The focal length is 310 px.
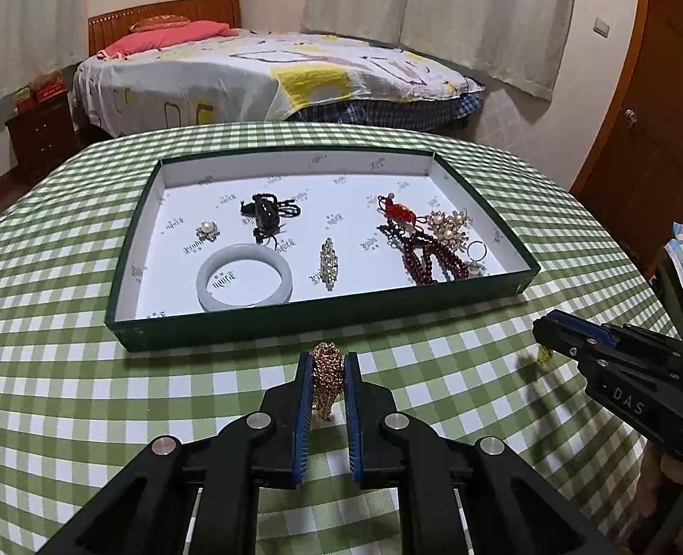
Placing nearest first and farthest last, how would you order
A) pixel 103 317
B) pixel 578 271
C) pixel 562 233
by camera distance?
pixel 103 317
pixel 578 271
pixel 562 233

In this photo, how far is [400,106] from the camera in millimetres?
843

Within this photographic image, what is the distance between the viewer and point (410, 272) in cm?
24.7

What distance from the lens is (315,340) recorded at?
0.638ft

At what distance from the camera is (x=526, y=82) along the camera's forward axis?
114.0 centimetres

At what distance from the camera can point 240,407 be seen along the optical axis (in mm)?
156

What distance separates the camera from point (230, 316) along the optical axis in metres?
0.160

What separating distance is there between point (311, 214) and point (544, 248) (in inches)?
11.17

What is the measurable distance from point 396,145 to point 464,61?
1.325m

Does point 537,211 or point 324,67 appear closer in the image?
point 537,211

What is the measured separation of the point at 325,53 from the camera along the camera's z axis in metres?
0.825

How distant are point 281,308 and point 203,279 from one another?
7.4 centimetres

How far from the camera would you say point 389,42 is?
143.4 centimetres

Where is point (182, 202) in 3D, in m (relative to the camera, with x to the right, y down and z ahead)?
(-0.157, -0.076, 0.271)

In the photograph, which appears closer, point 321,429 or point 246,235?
point 321,429

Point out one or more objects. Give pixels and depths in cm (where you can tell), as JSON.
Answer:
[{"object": "gold chain", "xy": [328, 376]}, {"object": "small pearl brooch", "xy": [207, 230], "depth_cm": 24.1}, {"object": "slim rhinestone clip", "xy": [328, 264], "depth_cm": 23.4}, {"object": "pale bangle", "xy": [245, 284]}, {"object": "checked tablecloth", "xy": [55, 364]}, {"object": "ring", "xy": [475, 269]}]

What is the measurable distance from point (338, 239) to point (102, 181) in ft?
1.098

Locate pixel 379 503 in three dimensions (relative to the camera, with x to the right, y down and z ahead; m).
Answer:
(0.021, 0.118, 0.129)
